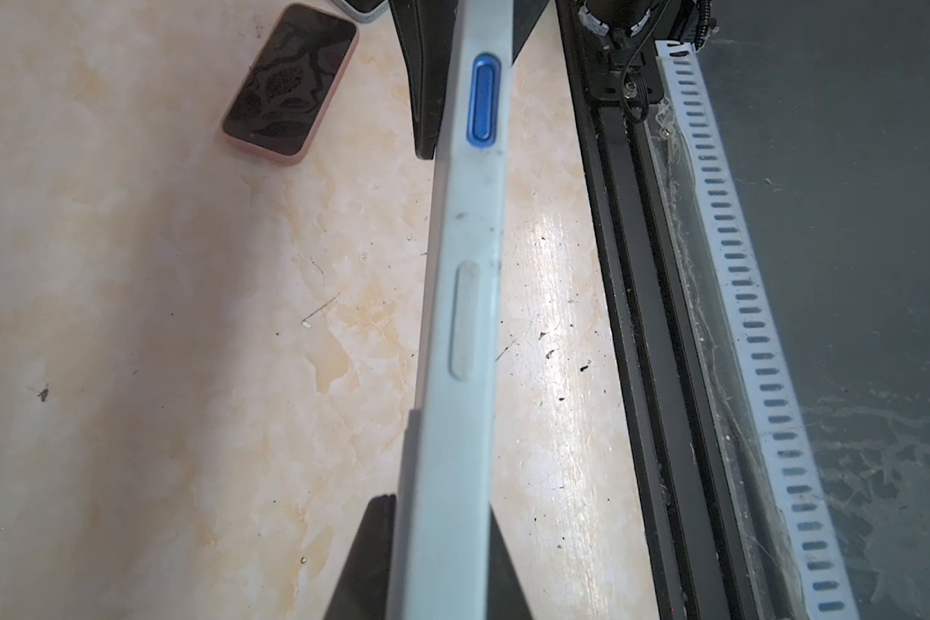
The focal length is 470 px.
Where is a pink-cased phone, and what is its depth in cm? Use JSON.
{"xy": [282, 99], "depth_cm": 40.1}
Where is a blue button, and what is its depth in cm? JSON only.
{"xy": [486, 71], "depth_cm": 8.2}
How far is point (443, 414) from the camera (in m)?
0.062
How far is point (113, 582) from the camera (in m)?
0.286
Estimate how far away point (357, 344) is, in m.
0.343
